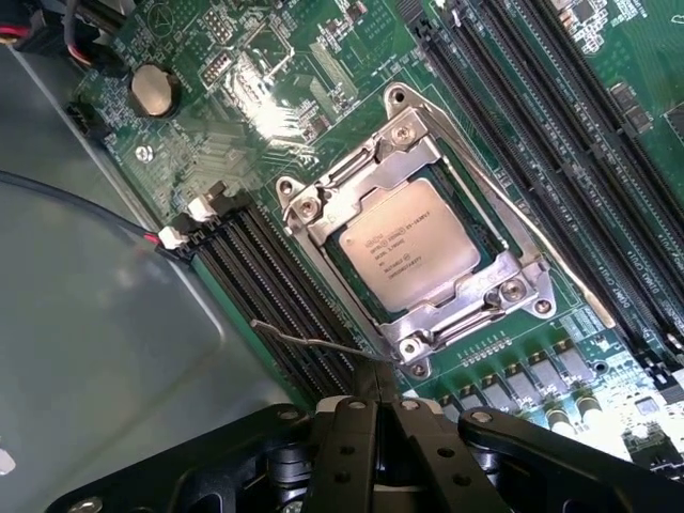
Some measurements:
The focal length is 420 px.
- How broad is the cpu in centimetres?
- 4.3 centimetres
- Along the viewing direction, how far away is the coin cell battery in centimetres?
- 17.3 centimetres
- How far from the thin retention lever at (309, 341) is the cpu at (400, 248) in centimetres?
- 6.2 centimetres
